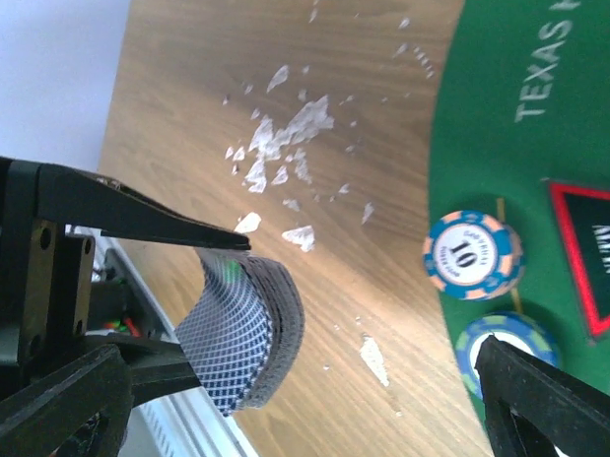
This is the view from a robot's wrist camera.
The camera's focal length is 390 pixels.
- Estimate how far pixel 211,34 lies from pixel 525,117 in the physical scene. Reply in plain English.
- roughly 325 mm
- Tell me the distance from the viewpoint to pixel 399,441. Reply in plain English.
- Estimated at 210 mm.
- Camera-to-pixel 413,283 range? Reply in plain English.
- Looks like 211 mm.
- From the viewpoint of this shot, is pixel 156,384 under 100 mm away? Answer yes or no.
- No.
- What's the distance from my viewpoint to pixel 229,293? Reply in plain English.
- Estimated at 154 mm.
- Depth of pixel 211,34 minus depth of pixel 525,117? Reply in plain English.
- 216 mm.
